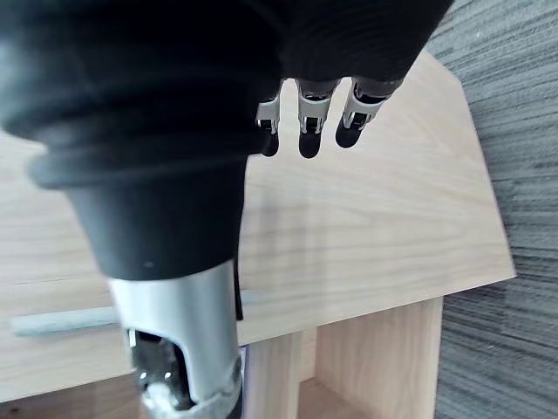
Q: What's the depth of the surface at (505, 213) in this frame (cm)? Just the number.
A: 55
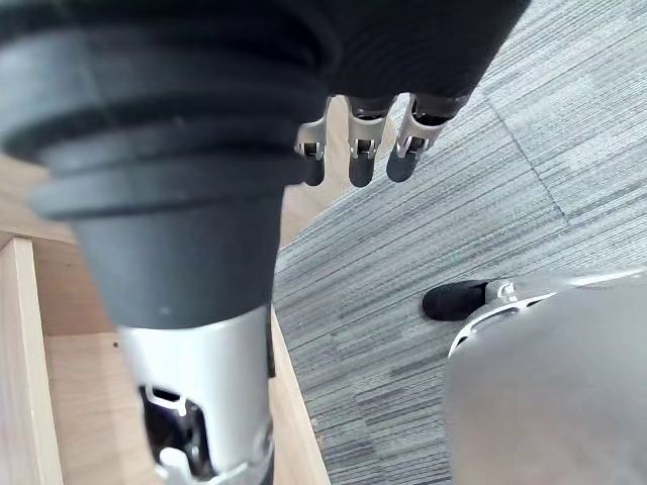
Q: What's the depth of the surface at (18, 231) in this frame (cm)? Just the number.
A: 35
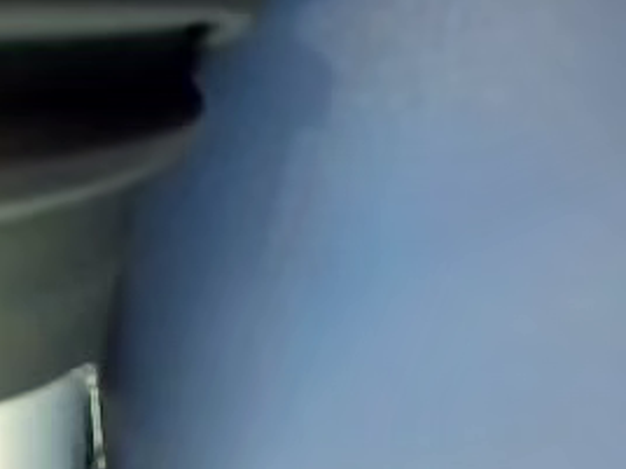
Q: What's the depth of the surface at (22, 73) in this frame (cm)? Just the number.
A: 11
